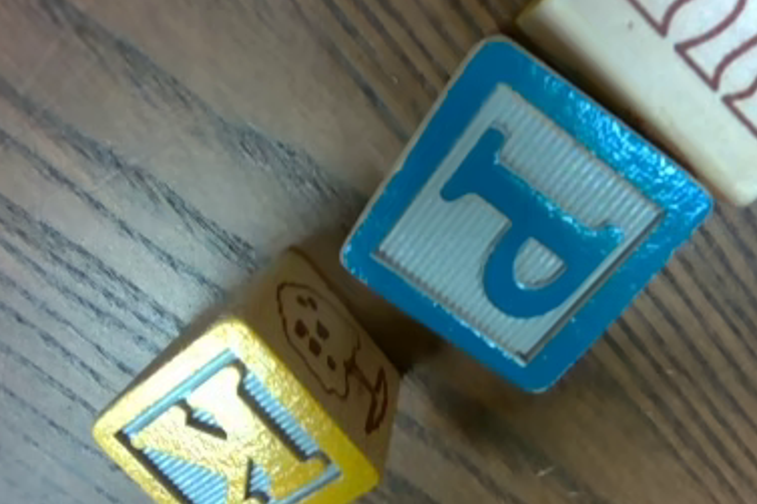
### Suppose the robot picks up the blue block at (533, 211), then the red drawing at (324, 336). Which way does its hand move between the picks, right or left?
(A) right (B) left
(B)

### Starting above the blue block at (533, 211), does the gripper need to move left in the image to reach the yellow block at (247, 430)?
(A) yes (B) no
(A)

